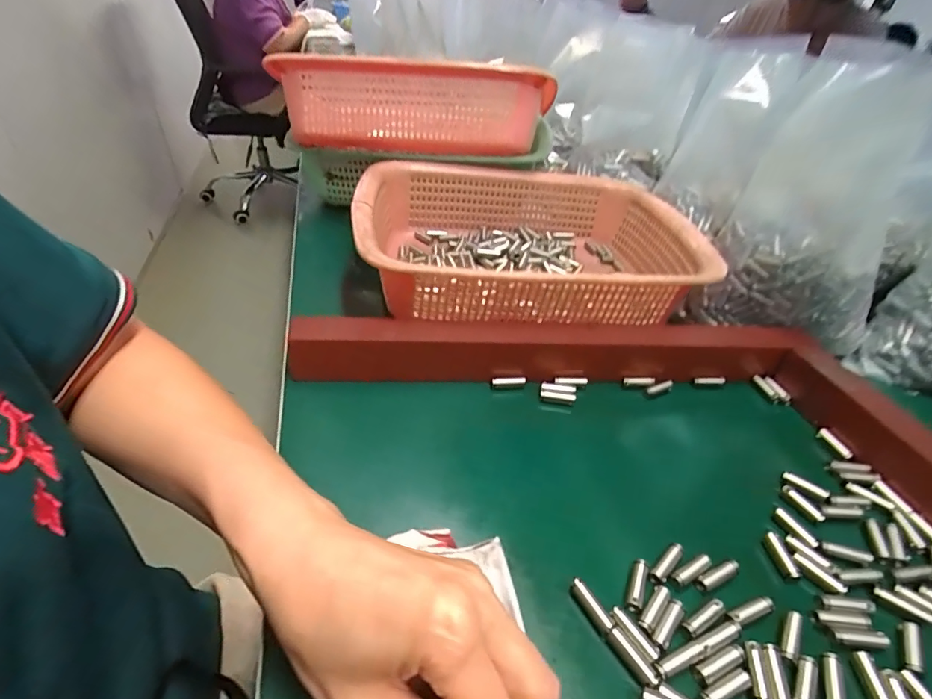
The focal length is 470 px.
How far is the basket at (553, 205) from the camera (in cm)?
42.7
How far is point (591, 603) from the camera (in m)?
0.219
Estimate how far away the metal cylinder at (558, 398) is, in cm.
33.9
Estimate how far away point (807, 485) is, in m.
0.288
